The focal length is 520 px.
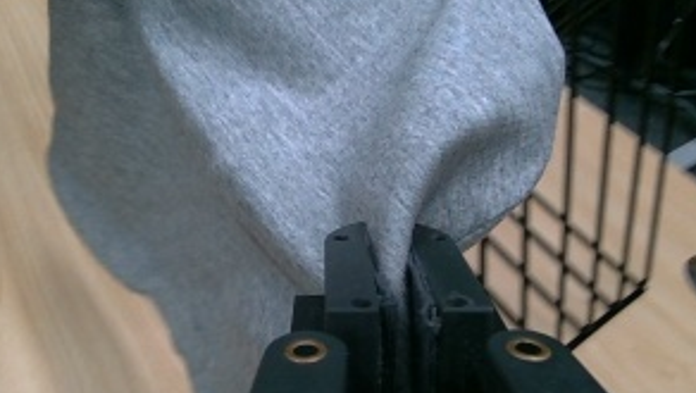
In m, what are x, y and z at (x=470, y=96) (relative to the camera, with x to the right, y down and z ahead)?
(0.026, -0.021, 0.113)

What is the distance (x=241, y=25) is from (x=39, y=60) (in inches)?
12.78

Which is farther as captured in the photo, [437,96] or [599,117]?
[599,117]

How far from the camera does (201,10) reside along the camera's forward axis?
168 millimetres

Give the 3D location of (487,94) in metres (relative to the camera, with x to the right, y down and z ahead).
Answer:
(0.030, -0.022, 0.114)

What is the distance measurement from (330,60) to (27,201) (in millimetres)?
253

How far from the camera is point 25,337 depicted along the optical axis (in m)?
0.26

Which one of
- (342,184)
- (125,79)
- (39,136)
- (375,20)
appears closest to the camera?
(342,184)

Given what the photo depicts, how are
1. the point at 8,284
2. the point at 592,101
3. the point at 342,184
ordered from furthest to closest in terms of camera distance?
the point at 592,101 → the point at 8,284 → the point at 342,184

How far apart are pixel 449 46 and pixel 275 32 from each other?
6.4 cm

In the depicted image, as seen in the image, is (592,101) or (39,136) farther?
(592,101)

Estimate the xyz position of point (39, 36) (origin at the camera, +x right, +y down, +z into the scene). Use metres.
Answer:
(-0.254, -0.131, 0.429)

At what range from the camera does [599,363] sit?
11.76 inches

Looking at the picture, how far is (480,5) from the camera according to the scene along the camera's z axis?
0.442ft

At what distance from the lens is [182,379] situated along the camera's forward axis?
0.26m

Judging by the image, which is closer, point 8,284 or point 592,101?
point 8,284

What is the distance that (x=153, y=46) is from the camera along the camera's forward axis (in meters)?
0.17

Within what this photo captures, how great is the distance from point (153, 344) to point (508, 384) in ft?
0.80

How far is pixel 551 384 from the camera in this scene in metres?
0.06

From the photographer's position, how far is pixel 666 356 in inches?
12.15

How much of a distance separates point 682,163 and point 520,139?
1644 millimetres

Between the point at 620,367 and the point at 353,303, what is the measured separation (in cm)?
28.3

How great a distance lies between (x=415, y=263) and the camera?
0.09 metres
